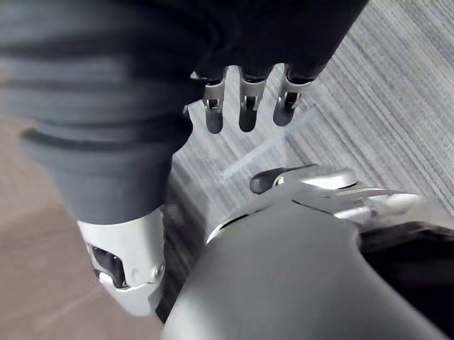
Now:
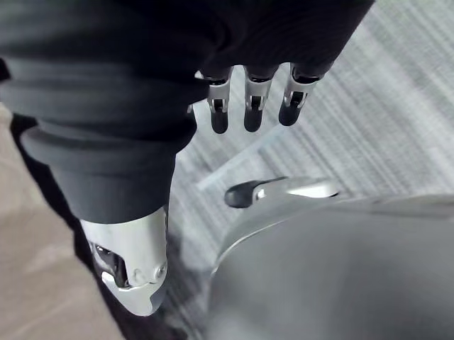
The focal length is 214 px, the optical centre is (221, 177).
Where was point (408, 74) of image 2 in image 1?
[444, 57]
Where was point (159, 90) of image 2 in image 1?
on the gripper
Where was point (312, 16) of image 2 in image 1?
on the gripper
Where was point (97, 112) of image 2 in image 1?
on the gripper
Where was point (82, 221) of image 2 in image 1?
on the gripper
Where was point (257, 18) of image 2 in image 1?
on the gripper
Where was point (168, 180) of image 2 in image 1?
on the gripper
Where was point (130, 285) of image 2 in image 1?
on the gripper
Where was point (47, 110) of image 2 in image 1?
on the gripper
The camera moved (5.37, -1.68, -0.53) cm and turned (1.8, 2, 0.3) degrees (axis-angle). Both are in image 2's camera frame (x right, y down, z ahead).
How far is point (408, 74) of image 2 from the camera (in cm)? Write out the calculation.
In image 1: (444, 57)
Lens distortion: too large to triangulate
Depth by eye ≈ 58.8 cm
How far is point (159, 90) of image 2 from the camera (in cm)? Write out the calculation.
In image 1: it moves with the camera, so can't triangulate
Depth by eye ≈ 4.3 cm
